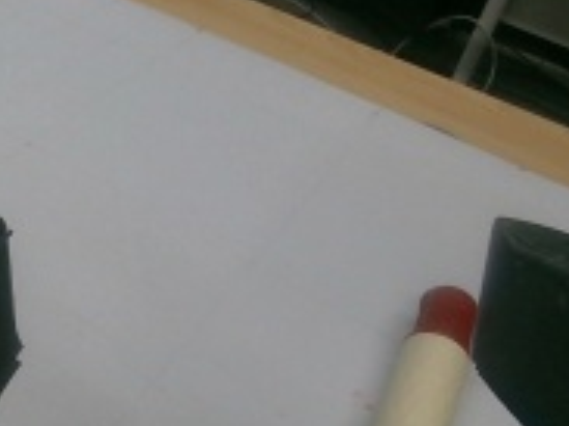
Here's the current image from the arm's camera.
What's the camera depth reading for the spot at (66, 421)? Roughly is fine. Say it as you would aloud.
eight inches
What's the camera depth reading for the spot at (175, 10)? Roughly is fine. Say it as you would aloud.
eighteen inches
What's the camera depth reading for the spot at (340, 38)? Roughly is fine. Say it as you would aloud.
nineteen inches
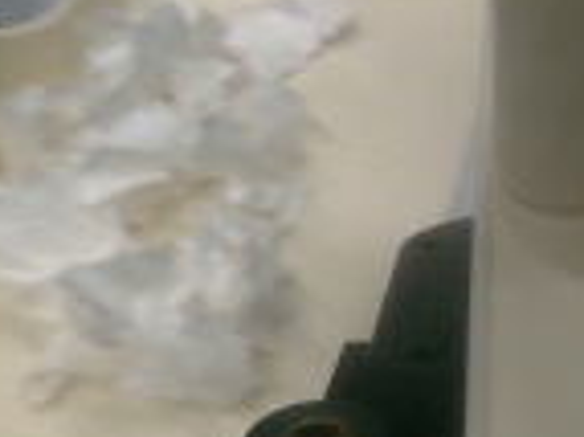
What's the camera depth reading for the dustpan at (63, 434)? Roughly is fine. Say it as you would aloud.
seven inches
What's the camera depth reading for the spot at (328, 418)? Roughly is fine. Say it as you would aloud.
three inches
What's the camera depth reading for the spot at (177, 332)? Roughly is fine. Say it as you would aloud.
eight inches
